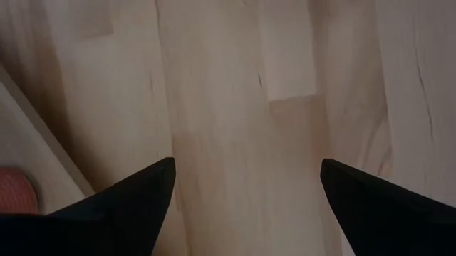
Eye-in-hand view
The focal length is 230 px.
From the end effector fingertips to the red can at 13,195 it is 187 mm.
